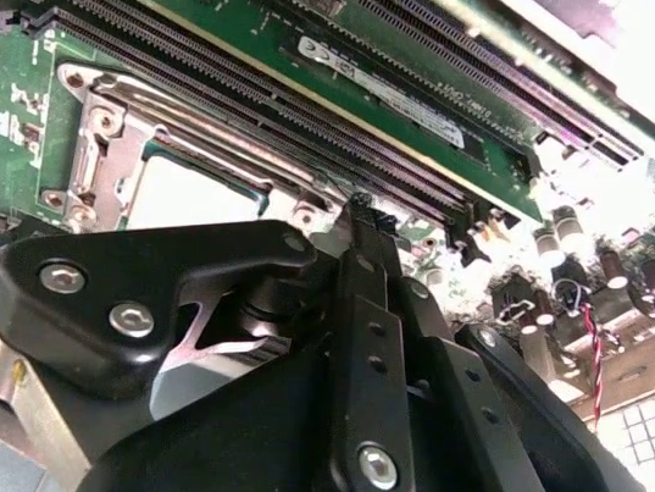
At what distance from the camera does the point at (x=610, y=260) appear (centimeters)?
16.6 centimeters

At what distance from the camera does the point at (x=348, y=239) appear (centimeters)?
14.1 centimeters

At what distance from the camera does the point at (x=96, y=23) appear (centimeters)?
13.0 centimeters

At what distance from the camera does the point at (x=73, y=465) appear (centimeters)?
6.3 centimeters

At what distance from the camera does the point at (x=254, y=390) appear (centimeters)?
7.3 centimeters

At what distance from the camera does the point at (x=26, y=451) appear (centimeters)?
7.7 centimeters

